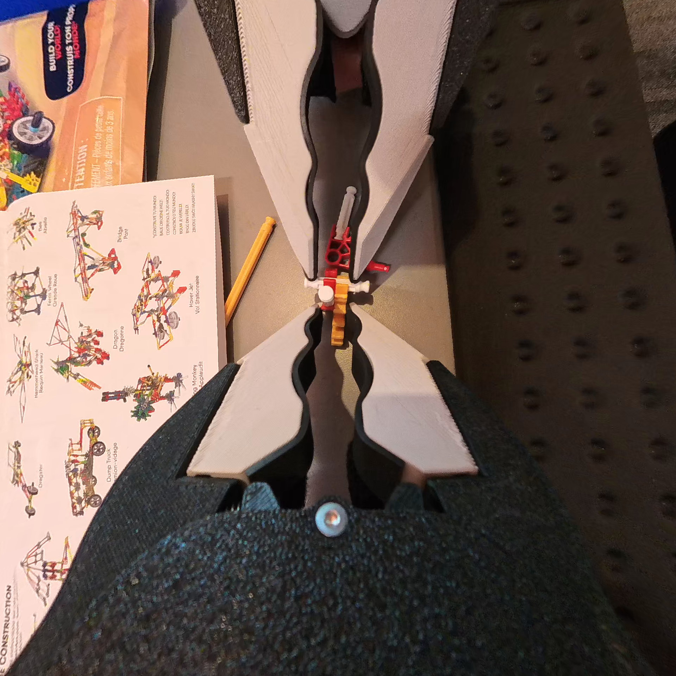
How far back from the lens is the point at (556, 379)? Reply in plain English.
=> It's about 12.6 cm away.
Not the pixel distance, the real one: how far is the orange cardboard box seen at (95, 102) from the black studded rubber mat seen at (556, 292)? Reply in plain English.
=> About 28.1 cm.
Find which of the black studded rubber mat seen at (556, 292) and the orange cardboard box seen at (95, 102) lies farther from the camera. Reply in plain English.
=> The more distant is the orange cardboard box.
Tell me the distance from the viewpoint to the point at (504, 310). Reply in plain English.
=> I'd say 13.2 cm.
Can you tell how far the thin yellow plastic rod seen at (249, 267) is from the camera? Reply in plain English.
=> That's 16.4 cm.
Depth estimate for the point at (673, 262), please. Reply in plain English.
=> Close to 12.6 cm.
